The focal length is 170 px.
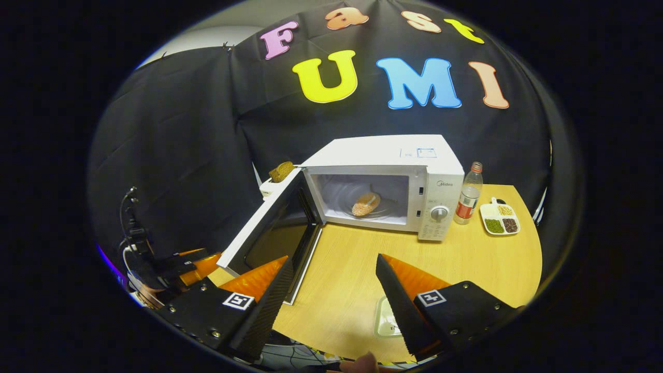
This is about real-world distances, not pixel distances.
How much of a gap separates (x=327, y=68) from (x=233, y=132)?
0.694 meters

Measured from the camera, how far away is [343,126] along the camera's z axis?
765 mm

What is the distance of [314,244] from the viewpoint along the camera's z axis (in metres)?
0.460

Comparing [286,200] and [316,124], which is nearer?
[286,200]

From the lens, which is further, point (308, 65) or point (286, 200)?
point (308, 65)

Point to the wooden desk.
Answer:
(466, 259)

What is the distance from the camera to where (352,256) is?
41.9 centimetres

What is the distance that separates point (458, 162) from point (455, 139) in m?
0.437

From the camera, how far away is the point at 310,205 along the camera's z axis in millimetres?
485

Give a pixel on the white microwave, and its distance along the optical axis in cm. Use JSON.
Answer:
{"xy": [386, 155], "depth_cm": 39.2}

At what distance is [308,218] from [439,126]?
0.687m

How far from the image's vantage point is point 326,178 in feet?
1.865

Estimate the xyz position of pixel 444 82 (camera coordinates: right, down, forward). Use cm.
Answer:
(48.5, -53.0, 44.7)

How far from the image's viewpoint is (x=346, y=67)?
58.7 centimetres

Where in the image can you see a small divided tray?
[499,218]

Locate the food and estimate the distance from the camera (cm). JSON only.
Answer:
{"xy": [365, 204], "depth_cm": 52.9}

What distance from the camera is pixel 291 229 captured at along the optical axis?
0.381 m

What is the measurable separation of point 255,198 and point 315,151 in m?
0.561

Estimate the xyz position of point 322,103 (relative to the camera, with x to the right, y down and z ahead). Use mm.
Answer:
(-47, -491, 732)

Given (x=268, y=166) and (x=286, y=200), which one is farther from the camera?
(x=268, y=166)

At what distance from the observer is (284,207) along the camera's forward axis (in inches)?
14.07

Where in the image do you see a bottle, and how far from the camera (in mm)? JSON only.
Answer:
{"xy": [469, 194], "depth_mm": 342}
